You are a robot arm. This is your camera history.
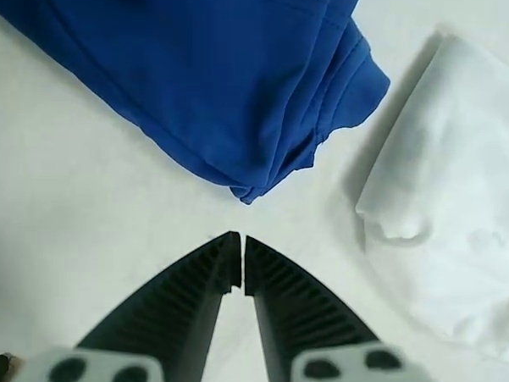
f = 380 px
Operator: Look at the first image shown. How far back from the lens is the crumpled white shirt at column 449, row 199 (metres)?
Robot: 0.198
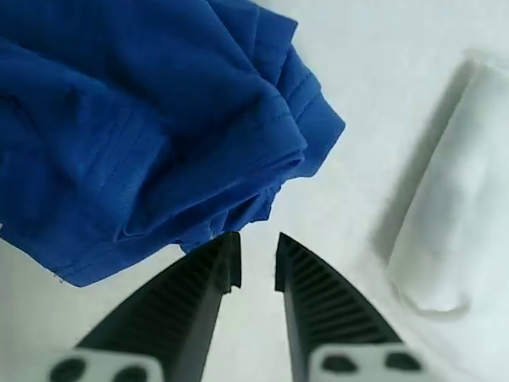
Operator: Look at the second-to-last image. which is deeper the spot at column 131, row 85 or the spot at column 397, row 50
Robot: spot at column 397, row 50
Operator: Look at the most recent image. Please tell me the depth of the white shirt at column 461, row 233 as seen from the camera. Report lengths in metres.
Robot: 0.167
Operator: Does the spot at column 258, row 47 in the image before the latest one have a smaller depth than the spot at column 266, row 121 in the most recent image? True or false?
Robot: false
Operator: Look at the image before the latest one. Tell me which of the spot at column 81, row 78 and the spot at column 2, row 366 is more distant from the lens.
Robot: spot at column 2, row 366
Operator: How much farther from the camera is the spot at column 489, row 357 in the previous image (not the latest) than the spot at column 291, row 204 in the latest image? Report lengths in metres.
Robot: 0.068
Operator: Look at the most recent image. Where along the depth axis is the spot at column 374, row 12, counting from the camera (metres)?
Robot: 0.161
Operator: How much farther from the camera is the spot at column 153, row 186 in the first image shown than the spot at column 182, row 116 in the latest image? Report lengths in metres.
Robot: 0.051
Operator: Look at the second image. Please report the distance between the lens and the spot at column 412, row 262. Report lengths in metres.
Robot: 0.177
